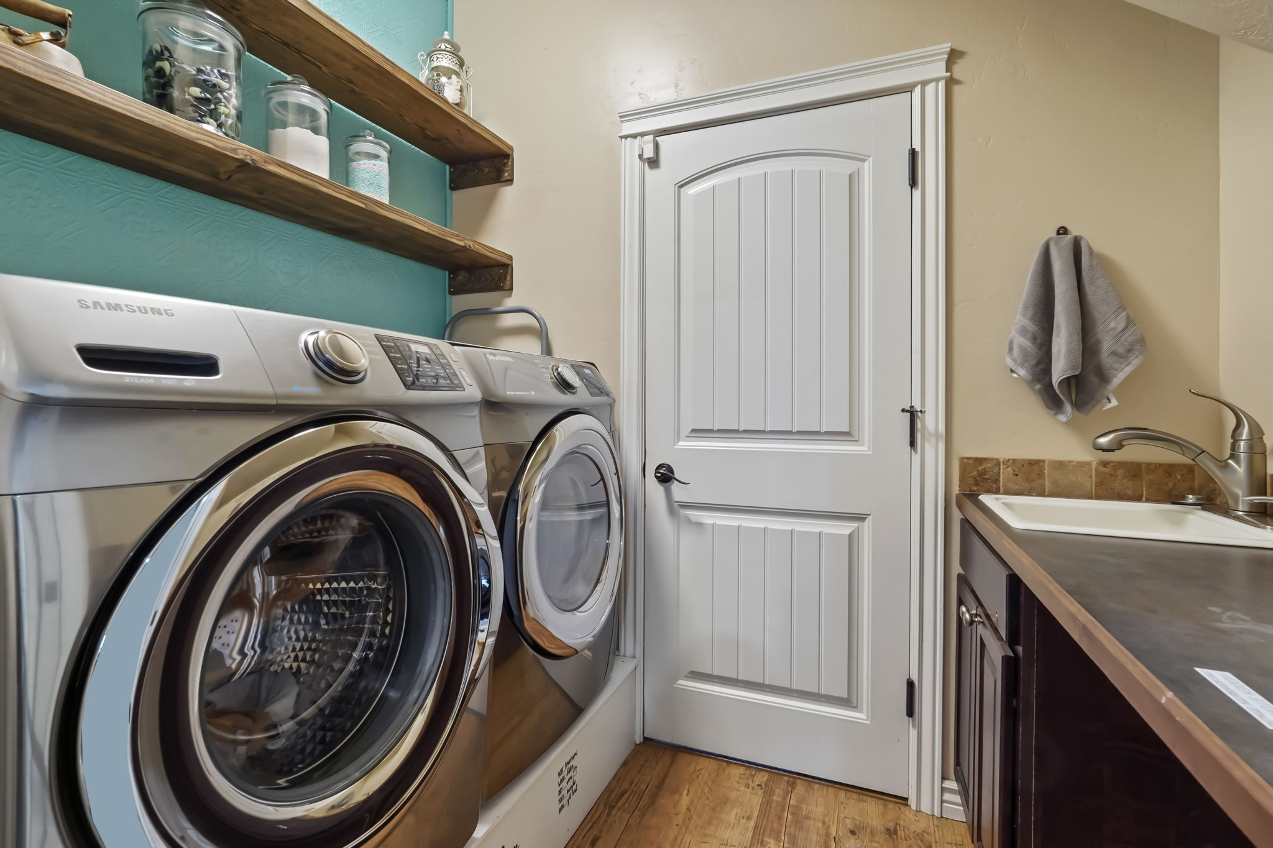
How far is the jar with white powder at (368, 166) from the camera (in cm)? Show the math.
Endpoints: (369, 130), (367, 195)
Real size: about 18.7 cm
Size in pixels = sqrt((369 - 367)^2 + (195 - 130)^2) = 65 px
Focal length: about 570 px
Depth = focal length * real size / size in pixels = 570 * 18.7 / 65 = 164.0 cm
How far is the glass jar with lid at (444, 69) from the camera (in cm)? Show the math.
Endpoints: (417, 54), (471, 111)
Real size: about 24.9 cm
Size in pixels = sqrt((471 - 417)^2 + (111 - 54)^2) = 79 px
Depth = focal length * real size / size in pixels = 570 * 24.9 / 79 = 179.7 cm
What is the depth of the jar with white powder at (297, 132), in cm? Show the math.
Endpoints: (298, 75), (296, 165)
Real size: about 22.8 cm
Size in pixels = sqrt((298 - 296)^2 + (165 - 75)^2) = 90 px
Depth = focal length * real size / size in pixels = 570 * 22.8 / 90 = 144.4 cm
